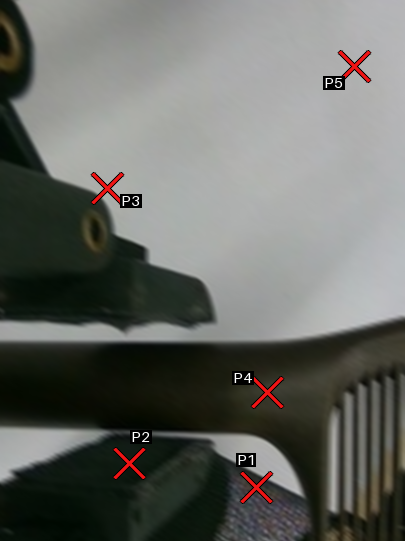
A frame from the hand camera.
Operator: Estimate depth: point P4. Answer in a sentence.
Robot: The z-distance from the camera to point P4 is 8.7cm.
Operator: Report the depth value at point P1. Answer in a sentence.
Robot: The camera sees point P1 at a depth of 21.6cm.
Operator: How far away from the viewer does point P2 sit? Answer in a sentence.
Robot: The z-distance from the camera to point P2 is 7.7cm.
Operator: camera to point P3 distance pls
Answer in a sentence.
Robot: As far as I can tell, point P3 is 21.4cm from the camera.
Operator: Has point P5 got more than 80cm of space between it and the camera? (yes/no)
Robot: no
